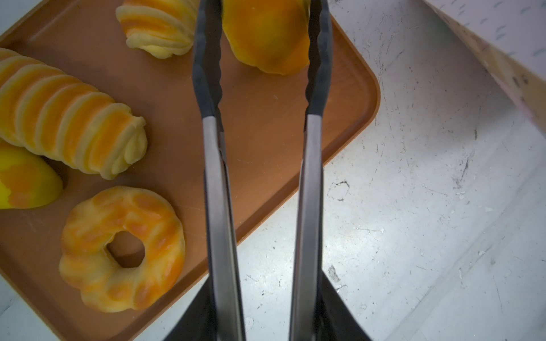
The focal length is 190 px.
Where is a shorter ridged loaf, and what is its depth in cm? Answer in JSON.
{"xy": [63, 120], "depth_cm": 14.5}
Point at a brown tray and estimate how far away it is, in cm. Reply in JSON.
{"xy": [69, 33], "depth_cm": 18.1}
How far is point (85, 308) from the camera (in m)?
0.19
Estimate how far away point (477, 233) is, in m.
0.22
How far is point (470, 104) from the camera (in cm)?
21.4
